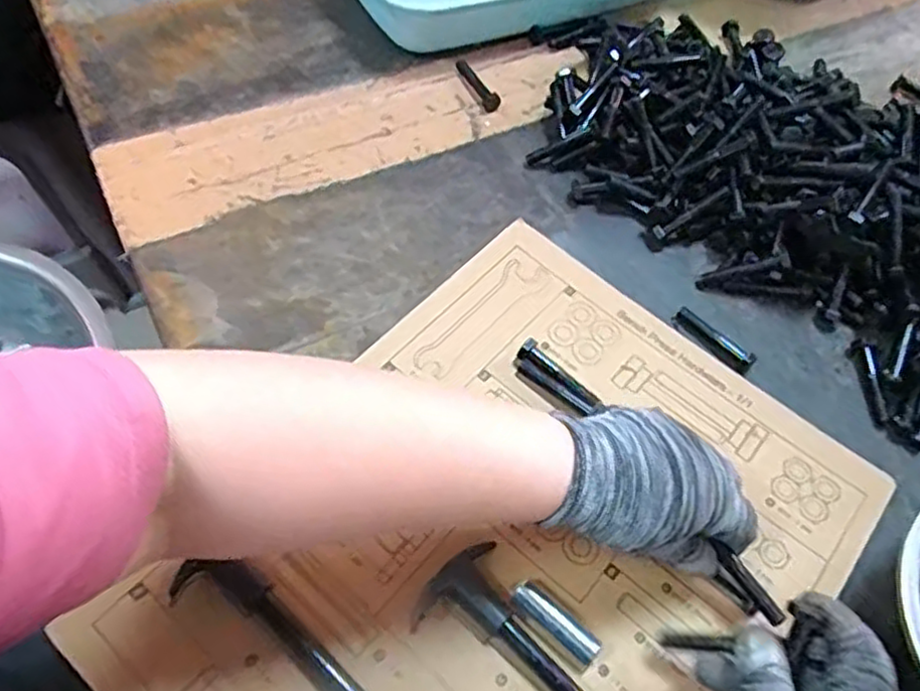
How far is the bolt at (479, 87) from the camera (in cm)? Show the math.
Endpoints: (460, 59), (496, 110)
Real span ≈ 5.4 cm
Apparent span = √((496 − 460)² + (110 − 59)²) = 62 px
Focal length ≈ 720 px
Distance from the camera = focal length × real span / apparent span = 720 × 5.4 / 62 = 62.7 cm
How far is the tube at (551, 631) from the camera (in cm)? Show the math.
Endpoints: (514, 587), (594, 660)
Real span ≈ 5.6 cm
Apparent span = √((594 − 514)² + (660 − 587)²) = 108 px
Distance from the camera = focal length × real span / apparent span = 720 × 5.6 / 108 = 37.3 cm
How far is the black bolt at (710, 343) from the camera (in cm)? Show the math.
Endpoints: (675, 314), (751, 368)
Real span ≈ 6.4 cm
Apparent span = √((751 − 675)² + (368 − 314)²) = 93 px
Distance from the camera = focal length × real span / apparent span = 720 × 6.4 / 93 = 49.5 cm
